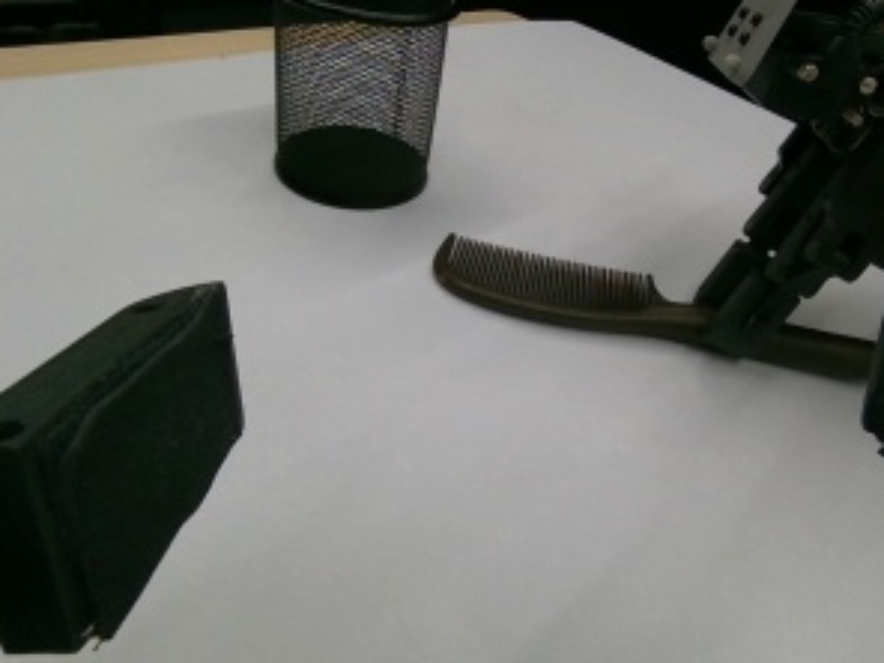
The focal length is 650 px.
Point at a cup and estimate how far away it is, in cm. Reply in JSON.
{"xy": [362, 13], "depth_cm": 27.0}
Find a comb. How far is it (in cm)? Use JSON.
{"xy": [577, 297], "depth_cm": 30.4}
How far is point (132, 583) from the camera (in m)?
0.069
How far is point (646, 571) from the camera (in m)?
0.207
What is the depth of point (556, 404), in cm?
25.6
